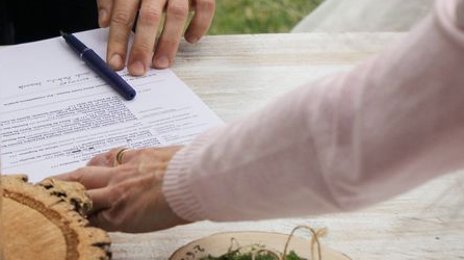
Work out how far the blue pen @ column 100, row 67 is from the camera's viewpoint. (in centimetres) 165.8 centimetres.
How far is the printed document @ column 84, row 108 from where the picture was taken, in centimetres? 159.5 centimetres.
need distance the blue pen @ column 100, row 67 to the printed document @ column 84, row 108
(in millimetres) 78 millimetres.
